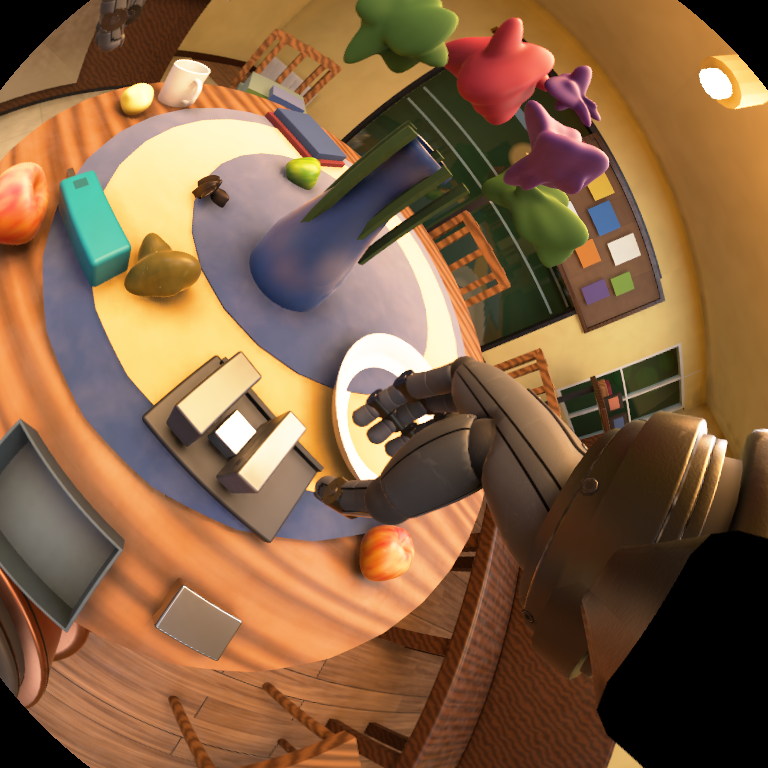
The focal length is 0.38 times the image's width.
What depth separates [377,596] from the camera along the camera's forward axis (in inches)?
13.42

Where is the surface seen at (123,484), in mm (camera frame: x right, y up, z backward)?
(-235, -91, -177)

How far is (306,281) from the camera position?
13.06 inches

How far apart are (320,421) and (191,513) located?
0.194 meters

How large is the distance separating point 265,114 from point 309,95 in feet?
3.498

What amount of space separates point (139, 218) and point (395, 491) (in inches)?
16.13

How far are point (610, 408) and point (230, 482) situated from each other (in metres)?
2.904

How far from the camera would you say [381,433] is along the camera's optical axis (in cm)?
16.7

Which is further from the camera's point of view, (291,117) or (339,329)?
(291,117)

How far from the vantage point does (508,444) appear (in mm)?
68

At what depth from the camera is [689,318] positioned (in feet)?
5.720

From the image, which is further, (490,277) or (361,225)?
(490,277)

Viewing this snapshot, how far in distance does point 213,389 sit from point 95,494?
0.159 metres

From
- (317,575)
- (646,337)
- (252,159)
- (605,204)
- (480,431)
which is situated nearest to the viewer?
(480,431)

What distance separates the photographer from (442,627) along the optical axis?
4.592ft

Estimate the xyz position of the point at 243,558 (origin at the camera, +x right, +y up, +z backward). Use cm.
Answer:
(-14.5, -18.1, -24.0)

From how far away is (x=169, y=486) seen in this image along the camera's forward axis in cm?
20.5

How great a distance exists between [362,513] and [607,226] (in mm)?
2902

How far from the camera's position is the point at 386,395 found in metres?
0.155

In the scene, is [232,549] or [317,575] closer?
[232,549]

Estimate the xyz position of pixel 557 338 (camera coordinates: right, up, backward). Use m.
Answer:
(1.766, 0.463, -2.583)

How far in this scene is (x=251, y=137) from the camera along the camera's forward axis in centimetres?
41.3

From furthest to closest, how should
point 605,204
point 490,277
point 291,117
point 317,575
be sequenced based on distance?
point 605,204 > point 490,277 > point 291,117 > point 317,575
